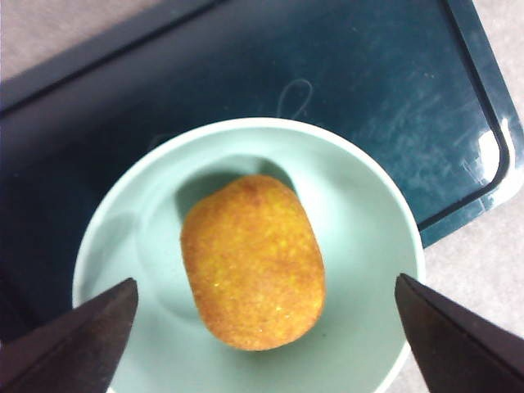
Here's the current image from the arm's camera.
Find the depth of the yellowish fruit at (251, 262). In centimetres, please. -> 14.1
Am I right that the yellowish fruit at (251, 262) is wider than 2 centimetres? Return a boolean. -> True
